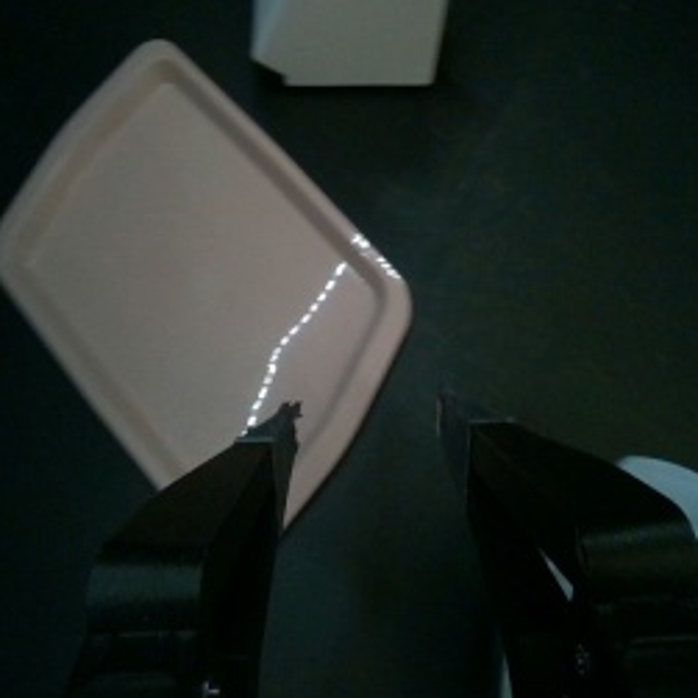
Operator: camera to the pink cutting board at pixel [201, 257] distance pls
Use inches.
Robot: 9.2 inches
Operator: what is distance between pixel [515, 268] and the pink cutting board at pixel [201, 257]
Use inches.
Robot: 6.5 inches
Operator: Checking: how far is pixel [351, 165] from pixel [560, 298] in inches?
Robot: 4.8 inches
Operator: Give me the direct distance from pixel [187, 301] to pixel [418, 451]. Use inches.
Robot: 5.2 inches
